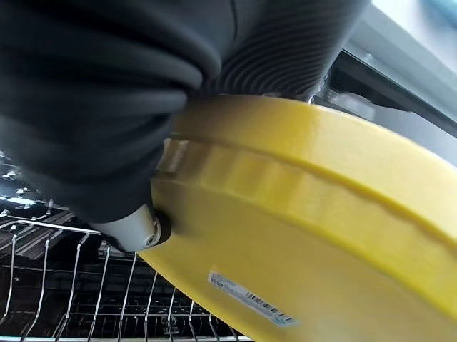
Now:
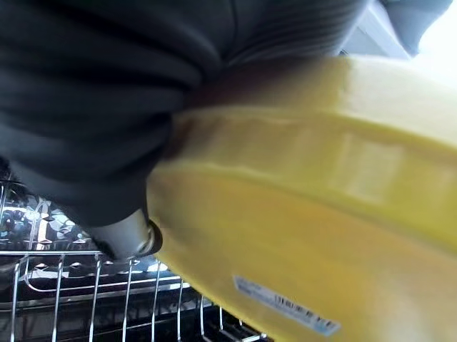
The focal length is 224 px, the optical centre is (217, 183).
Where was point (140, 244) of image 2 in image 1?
on the gripper
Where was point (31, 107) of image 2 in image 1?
on the gripper
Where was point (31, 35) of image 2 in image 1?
on the gripper
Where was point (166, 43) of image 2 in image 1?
on the gripper
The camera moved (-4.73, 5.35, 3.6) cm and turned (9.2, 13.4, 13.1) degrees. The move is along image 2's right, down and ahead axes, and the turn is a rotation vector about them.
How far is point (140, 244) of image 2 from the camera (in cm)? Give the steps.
In image 1: it moves with the camera, so can't triangulate
Estimated depth: about 9.6 cm
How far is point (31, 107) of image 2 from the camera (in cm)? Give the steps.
In image 1: it moves with the camera, so can't triangulate
Estimated depth: about 4.7 cm
